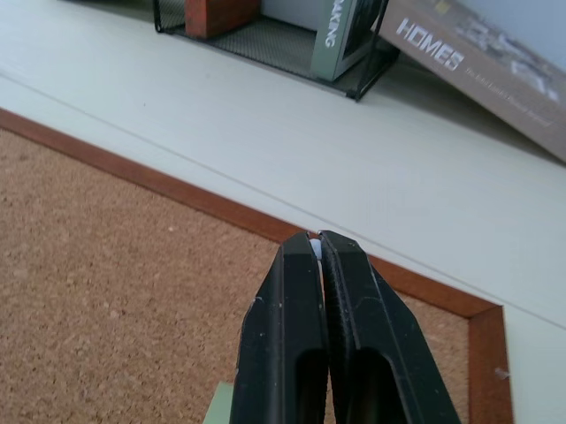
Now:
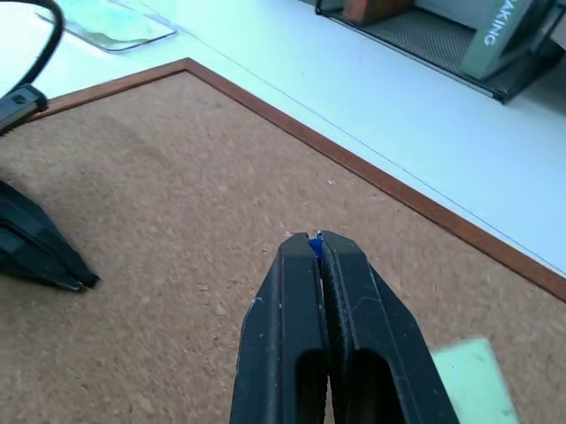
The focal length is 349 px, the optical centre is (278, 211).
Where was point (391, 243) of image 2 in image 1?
[248, 290]
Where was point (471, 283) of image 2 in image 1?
hidden
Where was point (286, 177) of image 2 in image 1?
[113, 235]
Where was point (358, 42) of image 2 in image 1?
[205, 58]
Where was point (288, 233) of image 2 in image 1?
[115, 311]
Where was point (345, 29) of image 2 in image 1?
[189, 45]
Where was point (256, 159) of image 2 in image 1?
[72, 220]
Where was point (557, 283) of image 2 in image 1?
[427, 287]
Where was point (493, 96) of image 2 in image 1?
[347, 95]
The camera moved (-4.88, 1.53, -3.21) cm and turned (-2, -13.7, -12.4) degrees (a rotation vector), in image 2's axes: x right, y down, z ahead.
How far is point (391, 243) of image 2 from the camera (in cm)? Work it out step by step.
In image 1: (248, 290)
Lens distortion: small
Corrected for the turn = (248, 290) rotated by (2, 13.7, 12.4) degrees = (316, 278)
Disparity in x = 316 − 391 = -75 px
Pixels from centre = 316 − 278 = 38 px
Depth = (focal length × move right − pixels from centre × move ahead) ÷ disparity = (349 × (-4.88) − 38 × (-3.21)) ÷ (-75) = (-1703.12 − (-121.98)) ÷ (-75) = -1581.14 ÷ (-75) = 21.1 cm
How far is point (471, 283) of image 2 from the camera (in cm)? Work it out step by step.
In image 1: hidden, so can't triangulate
Estimated depth ≈ 19.7 cm
